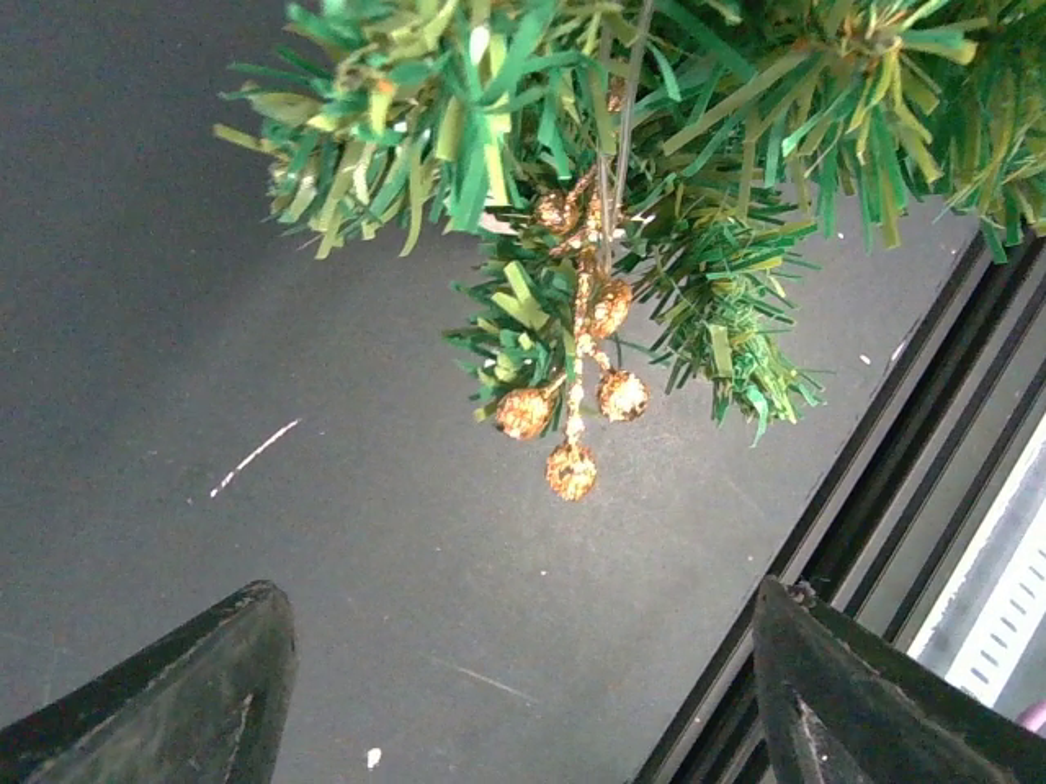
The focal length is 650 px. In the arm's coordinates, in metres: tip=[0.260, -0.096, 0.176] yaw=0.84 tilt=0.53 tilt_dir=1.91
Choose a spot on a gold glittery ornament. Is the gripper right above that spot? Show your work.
Gold glittery ornament: pixel (572, 464)
Where the gripper would land: (417, 482)
Error right in the image ~ 0.010 m
Error up in the image ~ 0.021 m
Image right, in the arm's axes = (cos(yaw), sin(yaw)) = (cos(0.84), sin(0.84)) = (0.667, 0.745)
Image up, in the arm's axes = (-sin(yaw), cos(yaw)) = (-0.745, 0.667)
Move = error right * image right + error up * image up = 0.010 * (0.667, 0.745) + 0.021 * (-0.745, 0.667) = (-0.009, 0.021) m
Target = tip + move = (0.260, -0.096) + (-0.009, 0.021) = (0.251, -0.075) m
Length of the move = sqrt((-0.009)**2 + 0.021**2) = 0.023 m
Lined up (within 0.02 m)? 0.023 >= 0.02, so no
